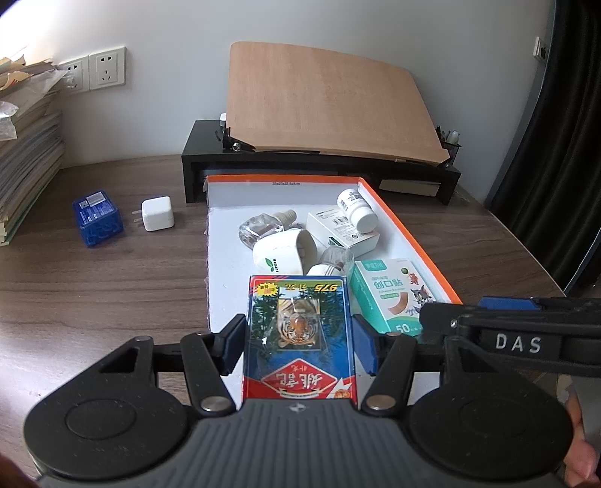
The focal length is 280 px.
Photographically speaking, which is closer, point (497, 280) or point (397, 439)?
point (397, 439)

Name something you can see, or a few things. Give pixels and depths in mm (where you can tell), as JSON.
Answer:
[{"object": "white charger", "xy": [157, 214], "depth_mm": 315}, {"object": "black stand", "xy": [319, 165], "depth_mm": 400}, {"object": "blue box", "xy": [98, 217], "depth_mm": 281}, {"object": "clear refill bottle", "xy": [259, 229]}]

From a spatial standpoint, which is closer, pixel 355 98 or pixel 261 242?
pixel 261 242

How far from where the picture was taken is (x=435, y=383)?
21.6 centimetres

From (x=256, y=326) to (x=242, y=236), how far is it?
187mm

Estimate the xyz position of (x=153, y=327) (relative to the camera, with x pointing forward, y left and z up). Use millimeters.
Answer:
(226, 134, -65)

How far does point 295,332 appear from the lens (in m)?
0.139

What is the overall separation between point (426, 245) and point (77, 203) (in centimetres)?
50.9

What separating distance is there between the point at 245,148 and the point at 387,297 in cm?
25.4

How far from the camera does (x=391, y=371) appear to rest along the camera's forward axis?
0.075 m

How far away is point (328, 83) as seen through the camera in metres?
0.420

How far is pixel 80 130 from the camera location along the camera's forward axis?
41.6cm

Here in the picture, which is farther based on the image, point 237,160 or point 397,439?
point 237,160

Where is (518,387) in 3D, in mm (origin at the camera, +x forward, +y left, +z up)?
(53, -60, -36)

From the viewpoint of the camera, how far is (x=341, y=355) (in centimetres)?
13.2

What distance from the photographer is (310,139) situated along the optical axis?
36.4 cm

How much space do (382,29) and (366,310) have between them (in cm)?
56.9

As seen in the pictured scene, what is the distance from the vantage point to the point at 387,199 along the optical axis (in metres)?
0.471
